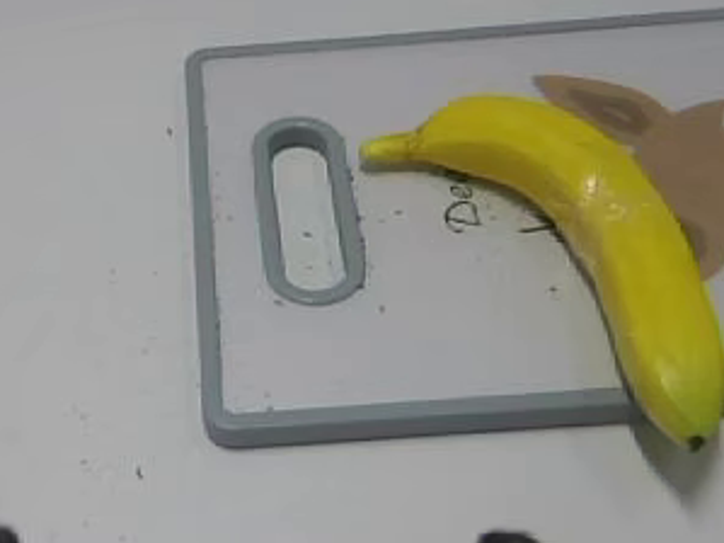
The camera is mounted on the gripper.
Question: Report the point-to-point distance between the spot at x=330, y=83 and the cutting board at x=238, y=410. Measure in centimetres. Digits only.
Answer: 19.5

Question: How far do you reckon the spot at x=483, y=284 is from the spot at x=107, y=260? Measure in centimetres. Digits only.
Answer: 15.2

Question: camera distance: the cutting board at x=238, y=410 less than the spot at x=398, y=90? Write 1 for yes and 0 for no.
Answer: 1

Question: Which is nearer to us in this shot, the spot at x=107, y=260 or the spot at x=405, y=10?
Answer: spot at x=107, y=260

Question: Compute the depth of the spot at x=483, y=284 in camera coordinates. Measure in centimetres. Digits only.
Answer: 47.3

